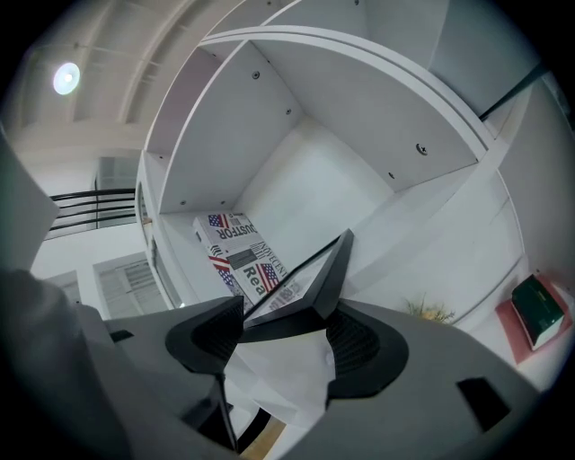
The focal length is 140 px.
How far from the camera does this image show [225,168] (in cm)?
31.3

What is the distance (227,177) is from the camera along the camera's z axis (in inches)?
13.55

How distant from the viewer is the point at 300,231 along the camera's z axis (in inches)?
14.53

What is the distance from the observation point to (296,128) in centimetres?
32.7

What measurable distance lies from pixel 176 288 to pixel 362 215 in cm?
45.9

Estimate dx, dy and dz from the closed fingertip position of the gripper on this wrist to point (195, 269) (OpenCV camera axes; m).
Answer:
(-0.186, 0.031, 0.147)

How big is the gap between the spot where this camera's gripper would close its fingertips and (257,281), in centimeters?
22.1

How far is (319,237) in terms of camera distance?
0.348 meters

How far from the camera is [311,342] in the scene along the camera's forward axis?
1.040ft

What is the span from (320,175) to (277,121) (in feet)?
0.574

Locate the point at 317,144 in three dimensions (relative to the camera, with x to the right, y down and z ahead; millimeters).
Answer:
(82, -224, 313)

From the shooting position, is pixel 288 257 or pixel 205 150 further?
pixel 288 257

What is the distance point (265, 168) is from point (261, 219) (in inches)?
6.26

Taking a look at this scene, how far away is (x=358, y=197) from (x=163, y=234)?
1.497 feet

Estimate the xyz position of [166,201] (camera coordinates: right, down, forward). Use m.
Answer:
(-0.284, -0.069, 0.258)

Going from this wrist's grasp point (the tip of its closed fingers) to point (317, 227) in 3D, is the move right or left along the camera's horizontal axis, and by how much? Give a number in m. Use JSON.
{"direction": "right", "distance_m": 0.089}

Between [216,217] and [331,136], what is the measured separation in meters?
0.373

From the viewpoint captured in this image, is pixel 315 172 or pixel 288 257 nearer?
pixel 315 172

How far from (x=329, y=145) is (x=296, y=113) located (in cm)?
12.4

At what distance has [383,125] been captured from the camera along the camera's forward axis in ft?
0.399

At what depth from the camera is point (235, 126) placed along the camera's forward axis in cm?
23.4

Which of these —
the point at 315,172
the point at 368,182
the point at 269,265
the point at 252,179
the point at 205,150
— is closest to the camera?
the point at 205,150

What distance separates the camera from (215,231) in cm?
31.9

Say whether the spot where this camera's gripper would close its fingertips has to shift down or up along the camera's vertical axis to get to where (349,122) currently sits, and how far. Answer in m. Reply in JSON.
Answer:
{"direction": "up", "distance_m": 0.236}

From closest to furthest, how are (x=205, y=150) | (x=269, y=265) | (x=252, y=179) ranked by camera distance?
(x=205, y=150), (x=269, y=265), (x=252, y=179)

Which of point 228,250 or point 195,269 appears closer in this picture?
point 195,269

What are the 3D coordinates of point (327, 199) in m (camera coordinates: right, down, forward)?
(0.103, -0.077, 0.326)
